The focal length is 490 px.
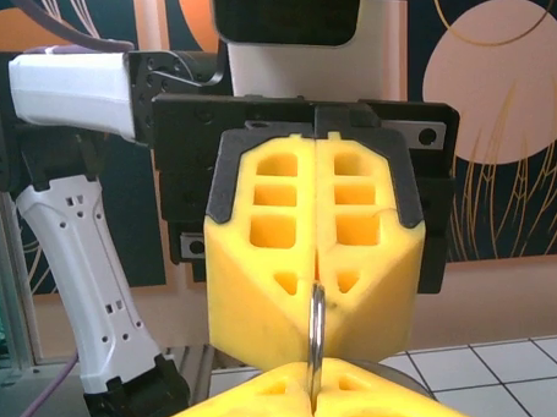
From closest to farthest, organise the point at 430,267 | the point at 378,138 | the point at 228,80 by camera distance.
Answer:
the point at 378,138
the point at 430,267
the point at 228,80

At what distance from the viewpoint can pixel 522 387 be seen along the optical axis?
24.77 inches

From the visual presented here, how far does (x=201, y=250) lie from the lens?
7.14 inches

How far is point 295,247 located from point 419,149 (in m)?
0.080

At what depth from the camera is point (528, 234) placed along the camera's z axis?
79.1 centimetres

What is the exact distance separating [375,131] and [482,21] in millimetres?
693

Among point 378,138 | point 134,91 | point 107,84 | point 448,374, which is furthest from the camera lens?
point 448,374

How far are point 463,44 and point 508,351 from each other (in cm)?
47.3

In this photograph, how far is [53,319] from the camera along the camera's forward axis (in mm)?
775

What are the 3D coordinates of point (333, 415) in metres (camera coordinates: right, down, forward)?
(0.008, 0.030, 0.069)

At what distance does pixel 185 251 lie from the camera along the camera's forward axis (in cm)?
18.1

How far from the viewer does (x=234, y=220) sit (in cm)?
11.0

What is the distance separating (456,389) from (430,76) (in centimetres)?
45.7

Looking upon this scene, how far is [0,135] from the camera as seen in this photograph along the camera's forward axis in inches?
16.43

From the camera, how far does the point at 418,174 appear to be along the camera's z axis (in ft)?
0.551

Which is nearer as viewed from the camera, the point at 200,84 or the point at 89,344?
the point at 200,84

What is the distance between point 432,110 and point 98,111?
0.250 m

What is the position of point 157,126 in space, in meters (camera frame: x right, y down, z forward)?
(-0.038, -0.026, 0.153)

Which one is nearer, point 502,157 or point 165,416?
point 165,416

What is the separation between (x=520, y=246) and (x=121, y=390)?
0.664 meters

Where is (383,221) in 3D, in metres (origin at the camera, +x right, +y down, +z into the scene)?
(0.024, 0.003, 0.110)

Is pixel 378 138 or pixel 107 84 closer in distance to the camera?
pixel 378 138

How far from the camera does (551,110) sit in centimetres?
75.0
